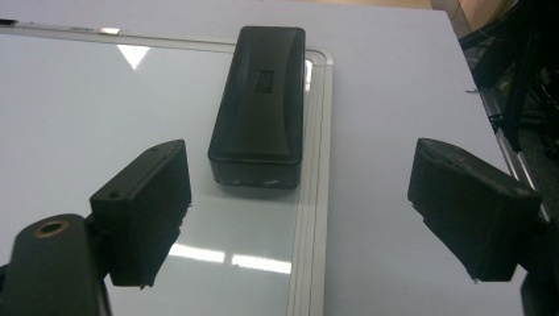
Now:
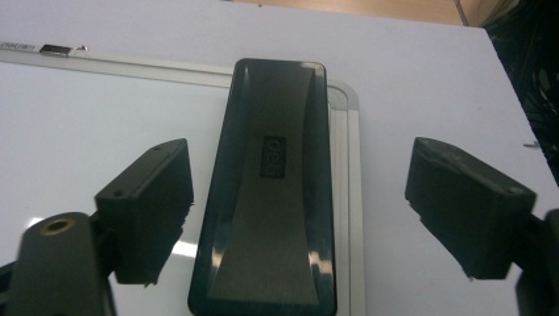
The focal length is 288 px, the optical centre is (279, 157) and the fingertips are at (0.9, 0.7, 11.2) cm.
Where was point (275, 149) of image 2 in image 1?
[265, 77]
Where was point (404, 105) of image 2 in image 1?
[373, 67]
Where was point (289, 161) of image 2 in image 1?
[275, 83]
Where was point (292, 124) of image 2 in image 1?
[278, 64]
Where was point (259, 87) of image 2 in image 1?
[255, 43]
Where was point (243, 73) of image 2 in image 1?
[245, 35]
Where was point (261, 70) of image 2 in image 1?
[258, 33]
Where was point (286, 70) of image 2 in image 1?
[276, 32]
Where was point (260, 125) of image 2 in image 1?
[256, 65]
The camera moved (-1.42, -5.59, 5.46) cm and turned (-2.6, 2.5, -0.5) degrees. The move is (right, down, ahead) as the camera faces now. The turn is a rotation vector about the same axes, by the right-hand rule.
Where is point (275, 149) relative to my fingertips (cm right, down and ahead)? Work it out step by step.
Match in image 1: (265, 77)
Lens distortion: small
Corrected for the turn = (265, 77) rotated by (2.6, -2.5, 0.5) degrees = (253, 62)
Disparity in y = 62 - 149 = -87 px
Pixels from centre = 62 - 157 = -95 px
Depth = (focal length × move down - pixels from centre × move ahead) / disparity = (288 × (-5.59) - (-95) × 5.46) / (-87) = (-1609.92 - (-518.7)) / (-87) = -1091.22 / (-87) = 12.5 cm
Right of the camera = (x - centre x) × depth / focal length = (275 - 279) × 12.5 / 288 = -0.2 cm
Down from the camera = (y - centre y) × depth / focal length = (149 - 157) × 12.5 / 288 = -0.3 cm
From the fingertips = (right, down, depth) - fingertips = (-0.2, -0.3, 12.5) - (0.9, 0.7, 11.2) = (-1.1, -1.0, 1.3) cm
Between the fingers? no
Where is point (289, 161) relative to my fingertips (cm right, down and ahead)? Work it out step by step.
Match in image 1: (275, 83)
Lens distortion: small
Corrected for the turn = (275, 83) rotated by (2.6, -2.5, 0.5) degrees = (263, 69)
Disparity in y = 69 - 161 = -92 px
Pixels from centre = 69 - 157 = -88 px
Depth = (focal length × move down - pixels from centre × move ahead) / disparity = (288 × (-5.59) - (-88) × 5.46) / (-92) = (-1609.92 - (-480.48)) / (-92) = -1129.44 / (-92) = 12.3 cm
Right of the camera = (x - centre x) × depth / focal length = (289 - 279) × 12.3 / 288 = 0.4 cm
Down from the camera = (y - centre y) × depth / focal length = (161 - 157) × 12.3 / 288 = 0.2 cm
From the fingertips = (right, down, depth) - fingertips = (0.4, 0.2, 12.3) - (0.9, 0.7, 11.2) = (-0.5, -0.5, 1.1) cm
Between the fingers? maybe
